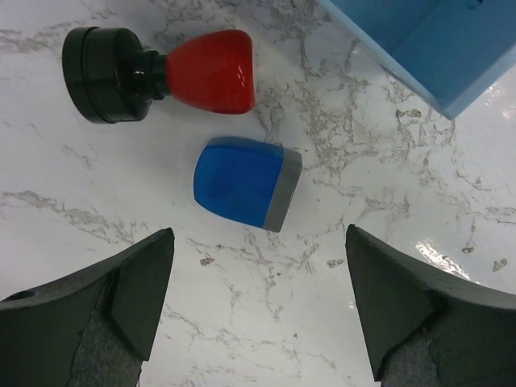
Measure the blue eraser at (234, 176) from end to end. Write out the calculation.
Physical size ≈ 5.1 cm
Edges: (197, 165), (293, 194)
Apparent size = √((293 − 197)² + (194 − 165)²) = 100 px
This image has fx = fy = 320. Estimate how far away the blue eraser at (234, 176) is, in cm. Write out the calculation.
Distance = focal length × physical size ÷ apparent size = 320 × 5.1 ÷ 100 = 16.3 cm
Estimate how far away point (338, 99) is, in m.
0.16
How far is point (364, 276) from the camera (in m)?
0.12
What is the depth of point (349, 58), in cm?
15.1
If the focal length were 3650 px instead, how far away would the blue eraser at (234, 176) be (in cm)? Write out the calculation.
Distance = focal length × physical size ÷ apparent size = 3650 × 5.1 ÷ 100 = 186.2 cm
